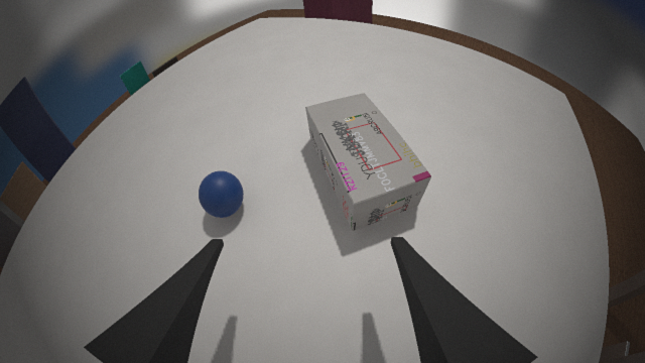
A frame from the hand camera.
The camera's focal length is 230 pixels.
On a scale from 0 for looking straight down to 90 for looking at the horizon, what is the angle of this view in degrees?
37
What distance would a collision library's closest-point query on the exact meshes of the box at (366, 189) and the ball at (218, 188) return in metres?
0.080
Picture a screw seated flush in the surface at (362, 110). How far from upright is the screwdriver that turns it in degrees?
0
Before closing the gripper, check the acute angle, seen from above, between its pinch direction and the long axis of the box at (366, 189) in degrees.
73
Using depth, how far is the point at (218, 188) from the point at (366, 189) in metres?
0.119
